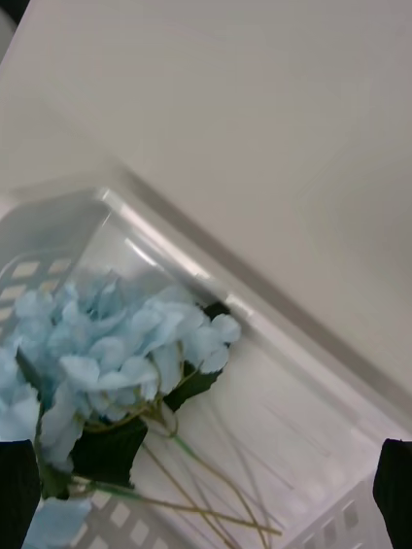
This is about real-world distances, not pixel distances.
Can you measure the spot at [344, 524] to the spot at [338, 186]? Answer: 27.3 cm.
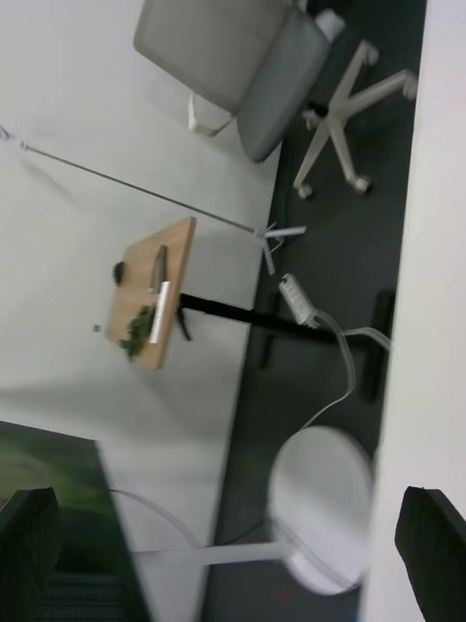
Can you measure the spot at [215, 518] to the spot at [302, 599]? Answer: 69.9 cm.
